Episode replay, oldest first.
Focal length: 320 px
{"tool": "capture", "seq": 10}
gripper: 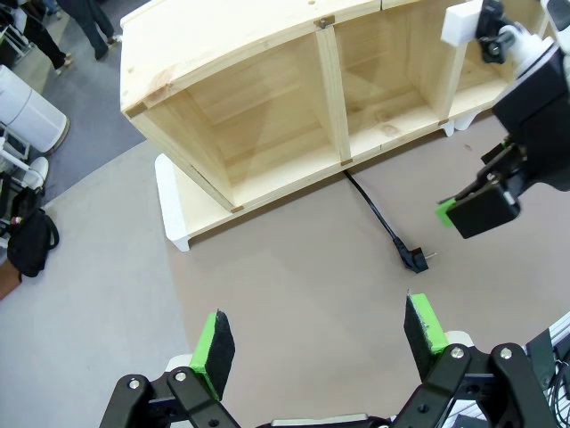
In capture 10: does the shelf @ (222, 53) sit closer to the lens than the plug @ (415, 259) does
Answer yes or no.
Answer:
yes
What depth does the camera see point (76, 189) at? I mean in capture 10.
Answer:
about 1922 millimetres
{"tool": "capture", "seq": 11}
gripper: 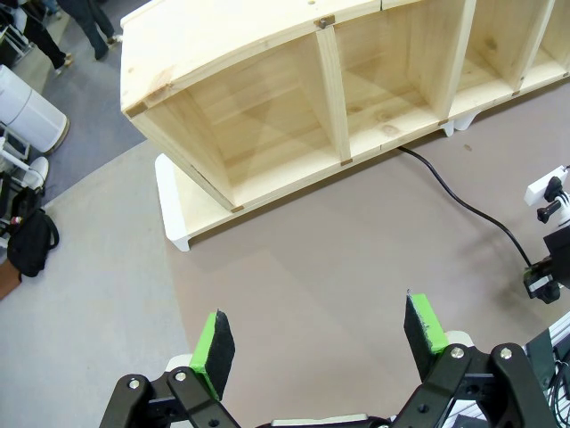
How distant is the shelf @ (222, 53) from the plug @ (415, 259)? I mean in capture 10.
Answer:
about 388 millimetres
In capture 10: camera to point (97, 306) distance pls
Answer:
about 1571 millimetres
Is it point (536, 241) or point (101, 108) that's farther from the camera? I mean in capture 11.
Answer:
point (101, 108)
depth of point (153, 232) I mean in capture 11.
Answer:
about 1631 millimetres
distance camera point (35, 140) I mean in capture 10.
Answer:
about 1973 millimetres
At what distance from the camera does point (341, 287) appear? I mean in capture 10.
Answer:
about 502 millimetres
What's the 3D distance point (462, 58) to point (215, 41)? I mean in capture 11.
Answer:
about 316 millimetres
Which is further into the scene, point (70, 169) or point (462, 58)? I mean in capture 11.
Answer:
point (70, 169)
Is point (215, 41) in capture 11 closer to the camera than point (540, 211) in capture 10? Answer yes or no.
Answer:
yes
